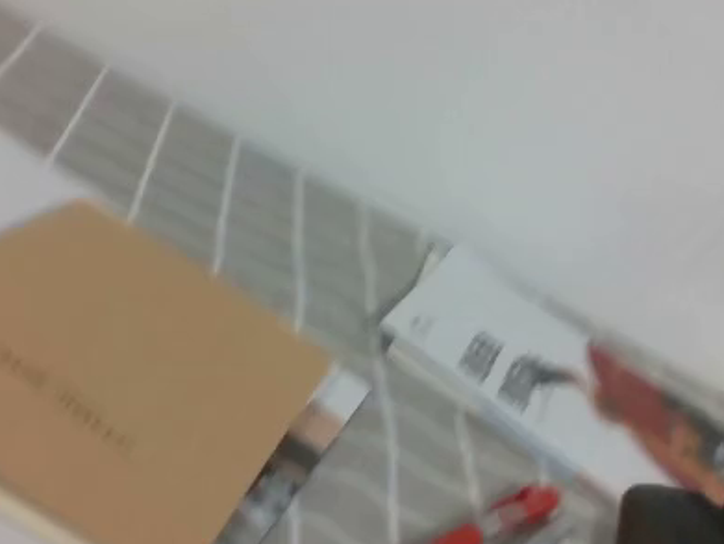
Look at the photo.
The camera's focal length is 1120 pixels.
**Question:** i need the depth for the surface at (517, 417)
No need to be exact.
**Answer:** 0.61 m

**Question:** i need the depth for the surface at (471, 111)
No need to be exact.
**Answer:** 0.77 m

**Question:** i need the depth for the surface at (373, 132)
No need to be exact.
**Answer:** 0.78 m

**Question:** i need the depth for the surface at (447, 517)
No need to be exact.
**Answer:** 0.49 m

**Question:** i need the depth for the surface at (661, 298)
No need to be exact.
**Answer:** 0.84 m

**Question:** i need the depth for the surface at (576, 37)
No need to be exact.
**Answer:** 0.75 m

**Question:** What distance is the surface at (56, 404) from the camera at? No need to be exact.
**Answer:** 0.38 m

